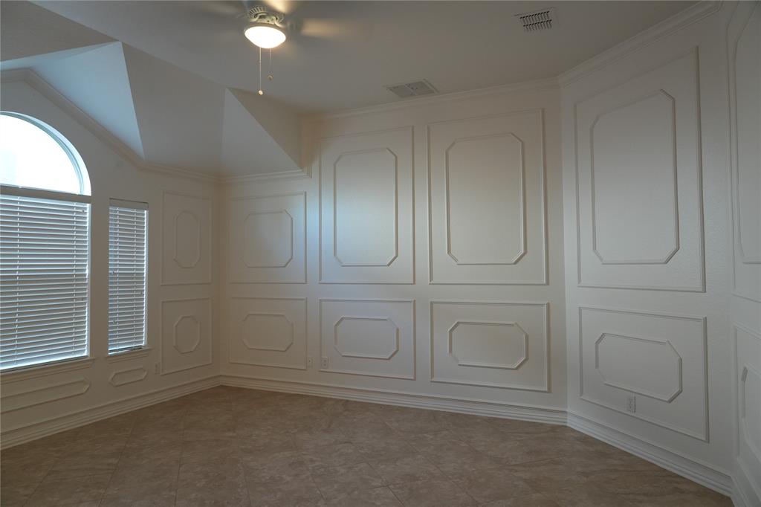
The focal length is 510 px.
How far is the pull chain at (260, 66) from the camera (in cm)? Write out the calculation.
Opposite edges: (260, 47), (260, 95)
Real span ≈ 27.5 cm
Span in the image = 95 - 47 = 48 px
Depth = focal length × real span / span in the image = 510 × 27.5 / 48 = 292.2 cm
